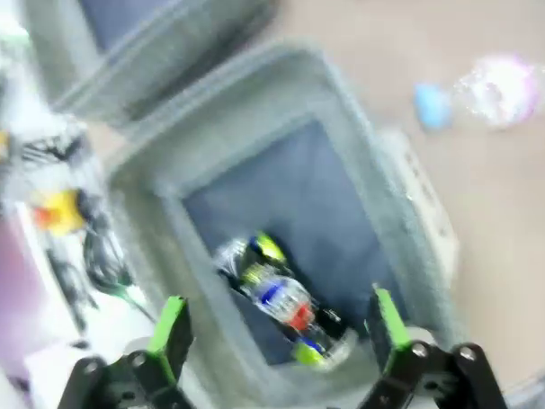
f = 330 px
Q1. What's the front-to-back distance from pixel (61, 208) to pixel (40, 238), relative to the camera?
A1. Around 87 mm, I think.

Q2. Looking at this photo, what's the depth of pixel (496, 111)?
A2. Its depth is about 197 mm.

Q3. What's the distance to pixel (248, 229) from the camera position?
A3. Maybe 312 mm.

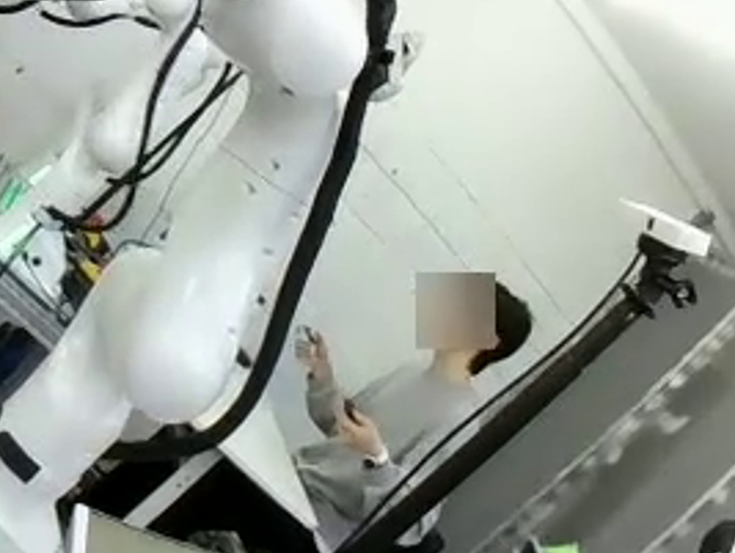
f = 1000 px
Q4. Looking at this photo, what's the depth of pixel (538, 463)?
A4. Its depth is about 3458 mm.

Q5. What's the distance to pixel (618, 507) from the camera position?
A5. Maybe 3102 mm.

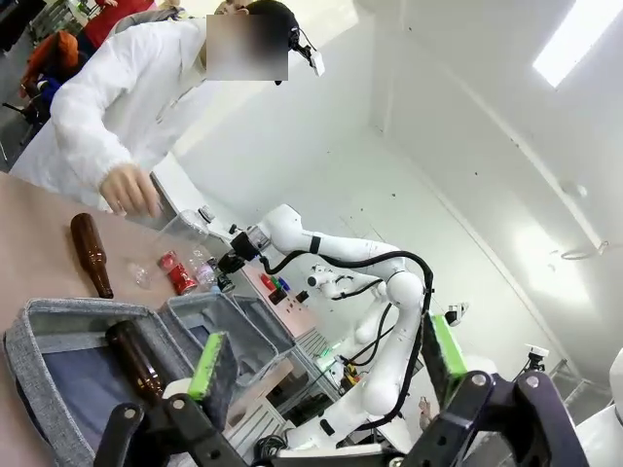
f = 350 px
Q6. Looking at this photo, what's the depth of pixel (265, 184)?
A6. Its depth is about 3264 mm.

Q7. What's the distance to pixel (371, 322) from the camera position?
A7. Maybe 2157 mm.

